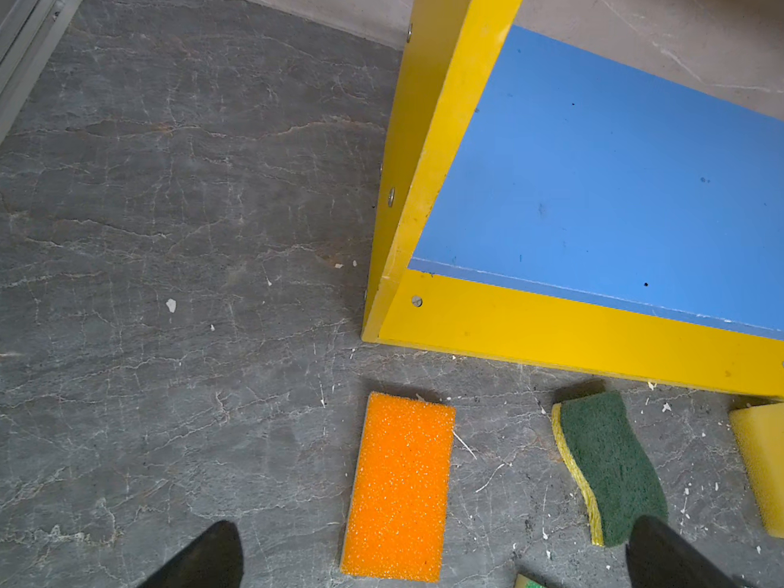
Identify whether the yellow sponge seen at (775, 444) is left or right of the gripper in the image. right
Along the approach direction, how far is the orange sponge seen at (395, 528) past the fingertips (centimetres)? 12.6 centimetres
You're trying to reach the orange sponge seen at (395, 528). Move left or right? left
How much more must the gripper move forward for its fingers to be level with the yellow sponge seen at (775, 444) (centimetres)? 23.1 centimetres
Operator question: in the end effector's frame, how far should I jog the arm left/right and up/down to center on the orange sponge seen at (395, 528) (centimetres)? 2.8 centimetres to the left, then 15.9 centimetres down
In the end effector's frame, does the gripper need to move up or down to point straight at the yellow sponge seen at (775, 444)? down
